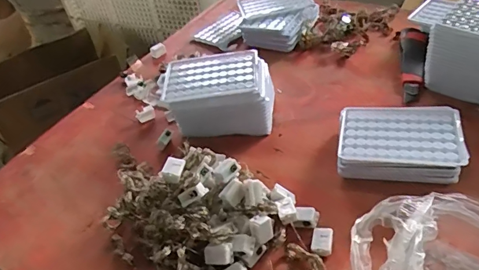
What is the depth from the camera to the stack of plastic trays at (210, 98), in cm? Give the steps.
Edges: (160, 94), (274, 94)
True span parallel to the image plane: about 16.1 cm
Apparent span = 274 - 160 = 114 px
Focal length: about 420 px
Depth = focal length * true span / apparent span = 420 * 16.1 / 114 = 59.3 cm
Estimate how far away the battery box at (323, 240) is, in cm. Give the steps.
Edges: (322, 227), (322, 256)
True span parallel to the image plane: about 3.0 cm
Apparent span = 256 - 227 = 29 px
Depth = focal length * true span / apparent span = 420 * 3.0 / 29 = 43.4 cm
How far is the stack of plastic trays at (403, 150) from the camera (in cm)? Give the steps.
Edges: (337, 149), (467, 148)
True span parallel to the image plane: about 15.3 cm
Apparent span = sqrt((467 - 337)^2 + (149 - 148)^2) = 130 px
Depth = focal length * true span / apparent span = 420 * 15.3 / 130 = 49.4 cm
